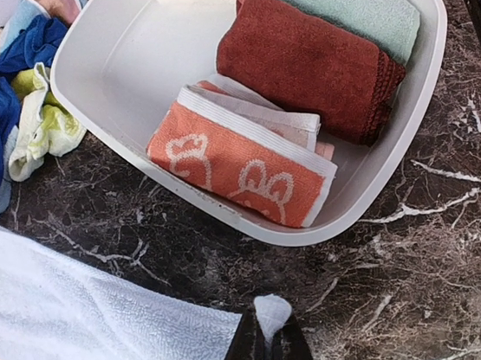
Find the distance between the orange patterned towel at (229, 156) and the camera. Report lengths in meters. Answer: 0.208 meters
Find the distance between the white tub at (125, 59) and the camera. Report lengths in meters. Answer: 0.319 meters
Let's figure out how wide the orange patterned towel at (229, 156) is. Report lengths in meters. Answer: 0.057 meters
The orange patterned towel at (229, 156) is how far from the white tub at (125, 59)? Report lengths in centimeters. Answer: 22.2 centimeters
